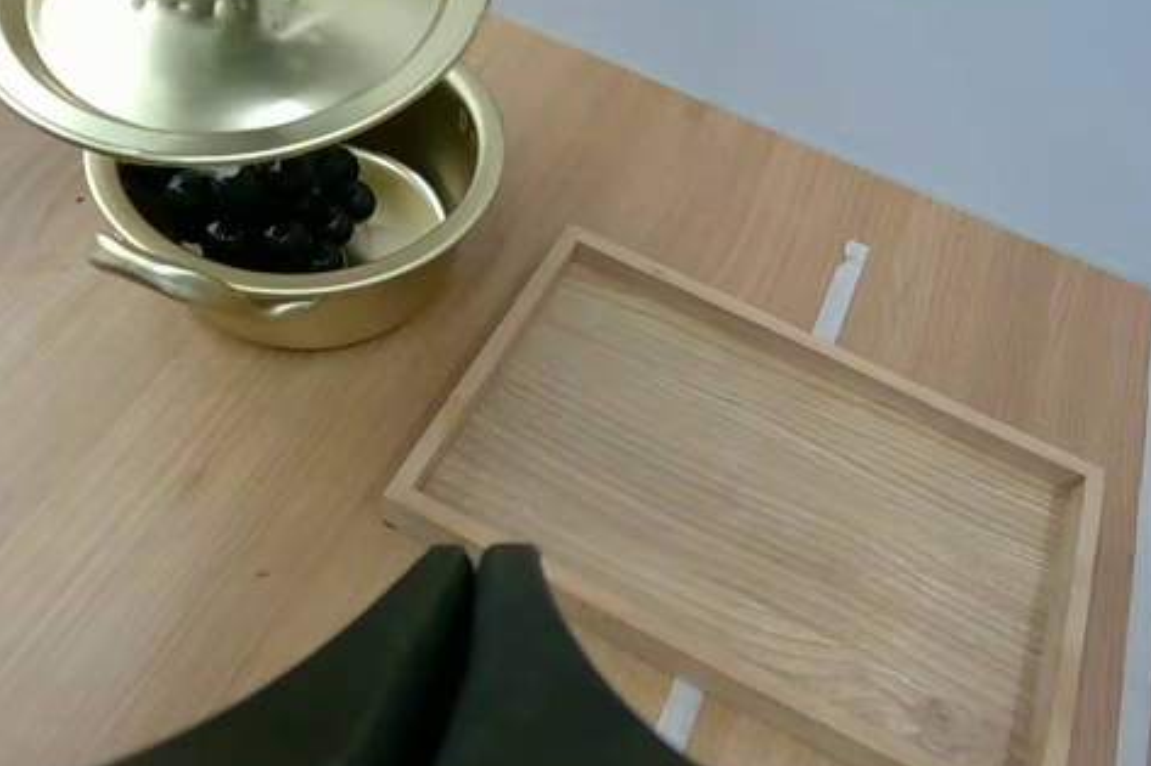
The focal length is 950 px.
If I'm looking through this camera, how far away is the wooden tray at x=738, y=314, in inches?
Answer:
Roughly 16.6 inches from the viewpoint.
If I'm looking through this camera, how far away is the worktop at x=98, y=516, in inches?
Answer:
Roughly 13.9 inches from the viewpoint.
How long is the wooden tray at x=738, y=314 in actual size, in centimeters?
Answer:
close to 25.8 centimeters
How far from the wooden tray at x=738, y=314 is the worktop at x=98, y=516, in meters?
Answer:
Roughly 0.272 meters.
